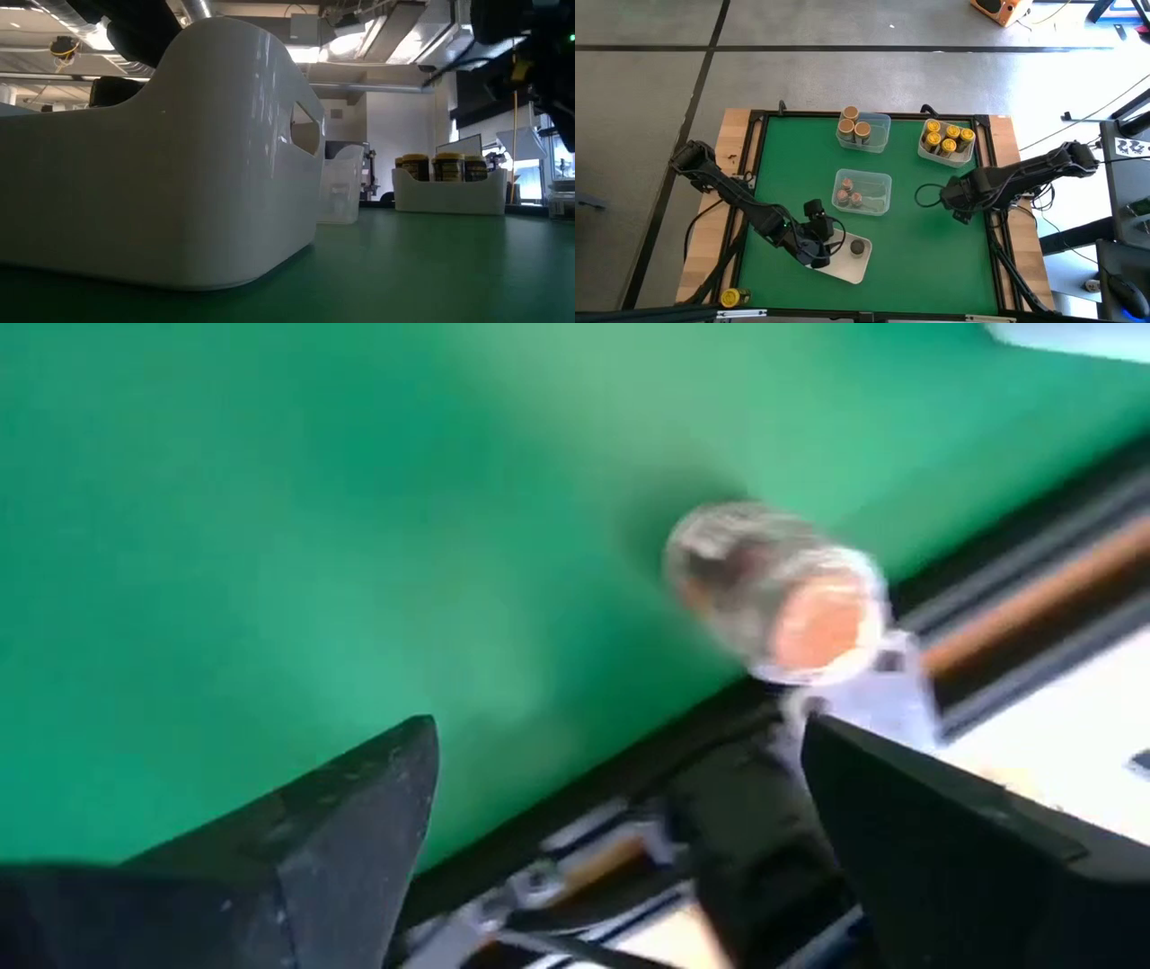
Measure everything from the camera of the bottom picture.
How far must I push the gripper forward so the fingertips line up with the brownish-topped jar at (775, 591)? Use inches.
1.7
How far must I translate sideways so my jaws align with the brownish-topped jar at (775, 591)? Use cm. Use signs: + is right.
4.0
